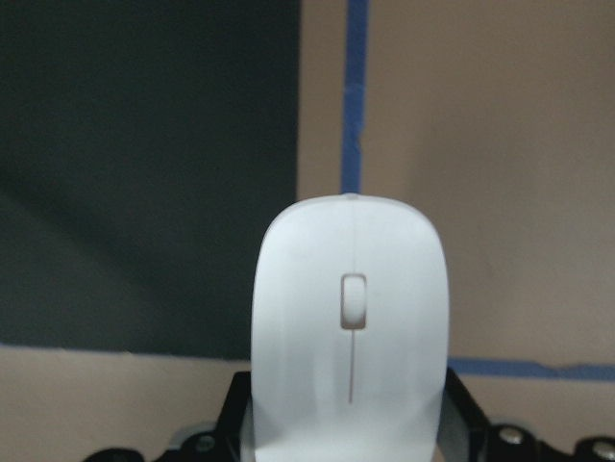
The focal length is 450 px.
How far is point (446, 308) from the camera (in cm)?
13.5
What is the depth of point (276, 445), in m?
0.137
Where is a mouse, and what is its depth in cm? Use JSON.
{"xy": [351, 298], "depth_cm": 13.3}
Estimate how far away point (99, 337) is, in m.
0.234
